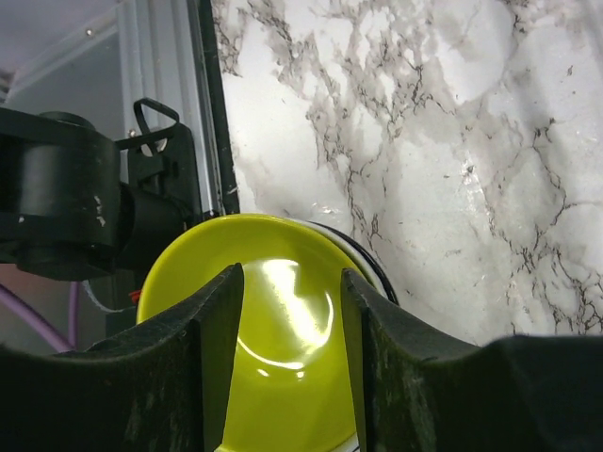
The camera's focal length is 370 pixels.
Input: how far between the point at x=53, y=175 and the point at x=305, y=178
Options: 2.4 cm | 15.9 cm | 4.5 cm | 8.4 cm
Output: 15.9 cm
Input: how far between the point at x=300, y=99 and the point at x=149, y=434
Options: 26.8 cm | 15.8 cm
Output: 26.8 cm
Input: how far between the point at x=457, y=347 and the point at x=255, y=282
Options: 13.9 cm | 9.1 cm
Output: 13.9 cm
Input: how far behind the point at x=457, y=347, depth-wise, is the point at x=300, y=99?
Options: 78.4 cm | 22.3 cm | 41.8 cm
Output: 22.3 cm
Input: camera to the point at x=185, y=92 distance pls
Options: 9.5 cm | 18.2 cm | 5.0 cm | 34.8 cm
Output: 34.8 cm
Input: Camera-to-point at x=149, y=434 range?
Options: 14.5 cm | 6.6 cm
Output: 6.6 cm
